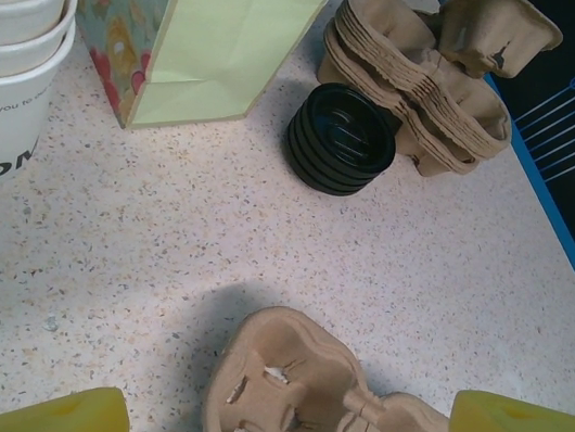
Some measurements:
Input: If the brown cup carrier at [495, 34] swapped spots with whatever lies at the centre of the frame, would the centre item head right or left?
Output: right
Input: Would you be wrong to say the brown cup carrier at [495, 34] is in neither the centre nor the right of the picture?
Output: yes
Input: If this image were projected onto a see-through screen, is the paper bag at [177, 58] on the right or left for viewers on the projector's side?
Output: left
